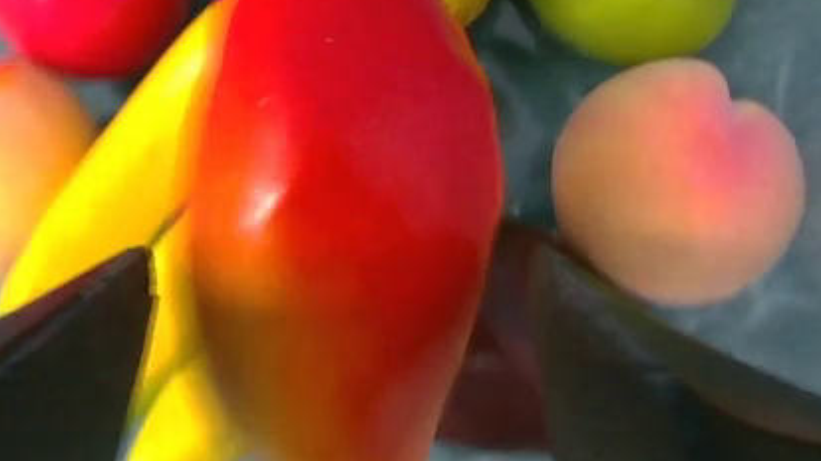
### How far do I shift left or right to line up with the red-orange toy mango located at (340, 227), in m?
0.001 m to the right

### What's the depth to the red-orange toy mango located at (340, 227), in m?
0.140 m

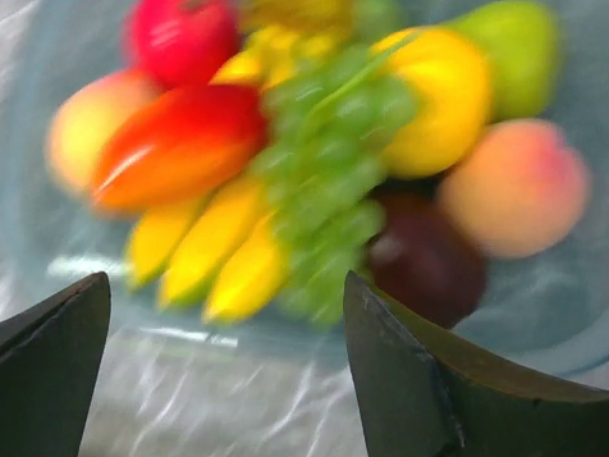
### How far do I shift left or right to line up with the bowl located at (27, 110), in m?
0.130 m to the left

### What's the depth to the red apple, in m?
0.304 m

